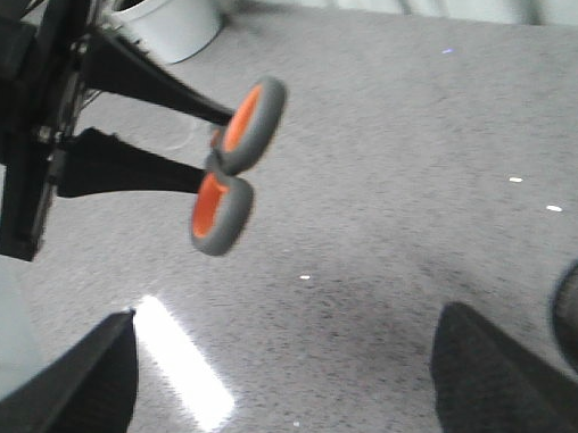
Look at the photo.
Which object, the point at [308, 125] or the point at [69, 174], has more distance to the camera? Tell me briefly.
The point at [308, 125], I'd say.
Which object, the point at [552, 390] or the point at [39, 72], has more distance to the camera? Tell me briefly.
The point at [39, 72], I'd say.
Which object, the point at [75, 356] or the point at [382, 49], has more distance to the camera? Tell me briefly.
The point at [382, 49], I'd say.
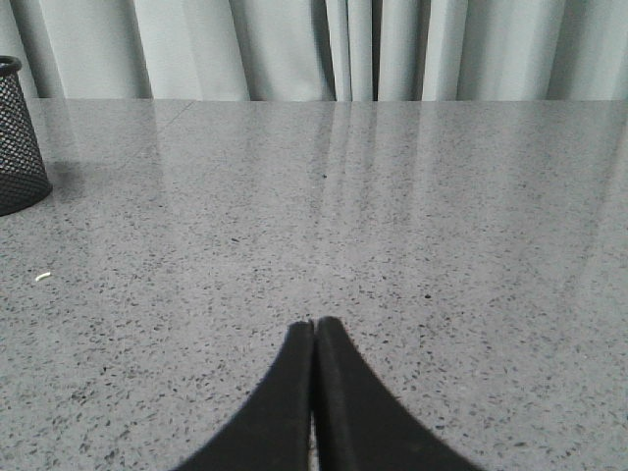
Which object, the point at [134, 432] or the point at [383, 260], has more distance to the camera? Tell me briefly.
The point at [383, 260], I'd say.
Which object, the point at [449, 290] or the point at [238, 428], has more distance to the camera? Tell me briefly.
The point at [449, 290], I'd say.
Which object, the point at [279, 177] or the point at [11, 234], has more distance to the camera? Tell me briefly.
The point at [279, 177], I'd say.
